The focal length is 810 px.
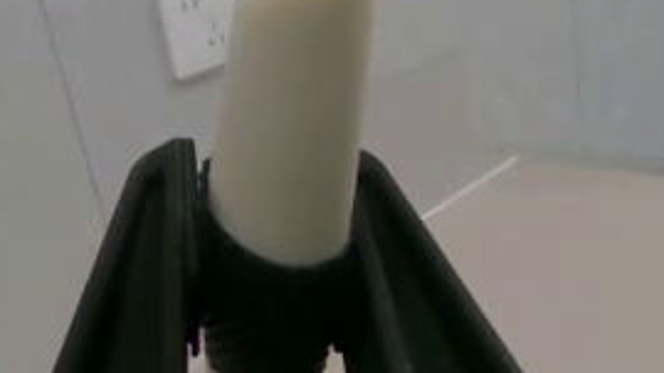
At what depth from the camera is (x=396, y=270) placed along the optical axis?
0.089 meters

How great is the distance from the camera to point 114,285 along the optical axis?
82mm

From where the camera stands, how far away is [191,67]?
564 mm

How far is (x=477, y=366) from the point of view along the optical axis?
0.252ft

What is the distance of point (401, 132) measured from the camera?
0.744 metres

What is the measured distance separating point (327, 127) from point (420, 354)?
0.023m

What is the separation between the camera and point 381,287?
83 mm

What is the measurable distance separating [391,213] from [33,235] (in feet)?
1.478

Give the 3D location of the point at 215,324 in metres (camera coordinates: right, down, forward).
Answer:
(-0.014, 0.016, 0.094)

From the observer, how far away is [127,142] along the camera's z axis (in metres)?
0.539

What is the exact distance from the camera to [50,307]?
1.698ft

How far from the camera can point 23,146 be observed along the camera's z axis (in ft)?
1.585

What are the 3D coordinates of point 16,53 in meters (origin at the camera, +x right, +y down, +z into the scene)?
(-0.190, -0.081, 0.470)

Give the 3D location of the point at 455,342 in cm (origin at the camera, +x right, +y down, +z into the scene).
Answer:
(1.1, 1.5, 8.0)
